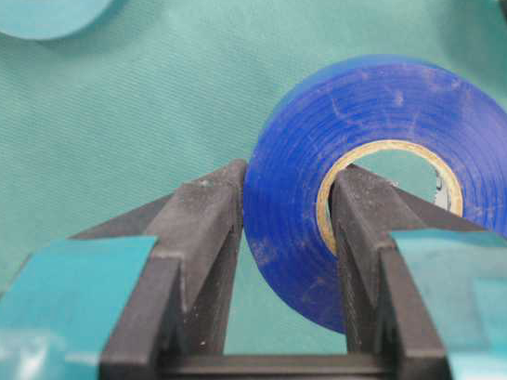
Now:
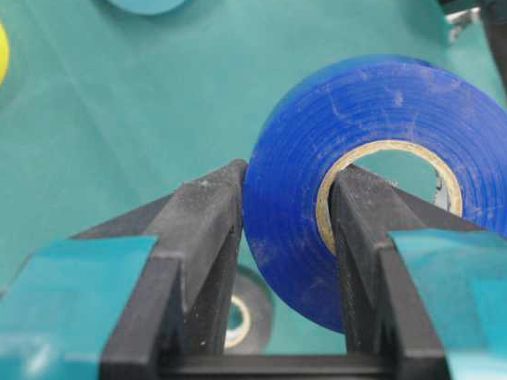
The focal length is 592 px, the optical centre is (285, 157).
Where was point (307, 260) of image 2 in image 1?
moved
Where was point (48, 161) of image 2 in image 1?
out of view
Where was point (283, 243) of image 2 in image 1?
moved
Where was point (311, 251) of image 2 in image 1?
moved
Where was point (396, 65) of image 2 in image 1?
moved
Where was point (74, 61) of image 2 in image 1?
out of view
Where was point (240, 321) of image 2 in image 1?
out of view
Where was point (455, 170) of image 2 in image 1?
moved
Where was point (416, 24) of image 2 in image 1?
[467, 58]
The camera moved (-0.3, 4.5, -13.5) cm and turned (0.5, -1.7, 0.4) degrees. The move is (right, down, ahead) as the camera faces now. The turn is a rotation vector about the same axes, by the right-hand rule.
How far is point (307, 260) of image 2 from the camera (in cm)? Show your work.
Match in image 1: it moved, so can't triangulate
Depth: about 14.3 cm
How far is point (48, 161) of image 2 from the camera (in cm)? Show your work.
Match in image 1: out of view, so can't triangulate
Depth: about 38.7 cm
